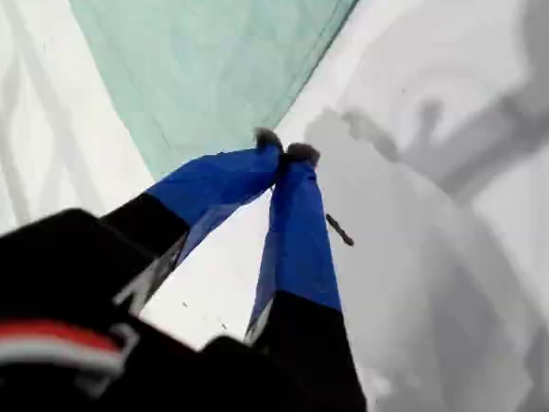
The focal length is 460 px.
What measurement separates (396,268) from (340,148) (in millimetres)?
58

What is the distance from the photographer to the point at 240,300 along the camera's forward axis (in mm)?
285

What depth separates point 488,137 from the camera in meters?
0.163

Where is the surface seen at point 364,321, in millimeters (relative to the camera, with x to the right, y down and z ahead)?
(41, 54, 215)

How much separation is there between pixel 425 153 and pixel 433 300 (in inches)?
2.37

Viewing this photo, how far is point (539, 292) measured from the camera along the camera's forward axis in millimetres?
161

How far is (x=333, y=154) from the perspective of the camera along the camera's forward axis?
0.696 ft

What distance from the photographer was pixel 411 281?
0.195 m

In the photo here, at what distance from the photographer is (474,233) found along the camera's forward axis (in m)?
0.173

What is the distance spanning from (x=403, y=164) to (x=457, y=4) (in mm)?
61

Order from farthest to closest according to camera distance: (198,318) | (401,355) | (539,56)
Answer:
(198,318)
(401,355)
(539,56)

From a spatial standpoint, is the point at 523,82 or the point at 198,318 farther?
the point at 198,318

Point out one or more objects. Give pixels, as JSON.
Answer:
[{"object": "shirt", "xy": [215, 52]}]

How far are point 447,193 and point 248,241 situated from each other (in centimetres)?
12.5

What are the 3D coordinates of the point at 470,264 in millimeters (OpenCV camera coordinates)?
(74, 22, 176)

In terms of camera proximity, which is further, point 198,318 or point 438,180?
point 198,318

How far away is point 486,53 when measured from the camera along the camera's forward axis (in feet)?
0.518

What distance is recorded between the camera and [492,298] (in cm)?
17.3
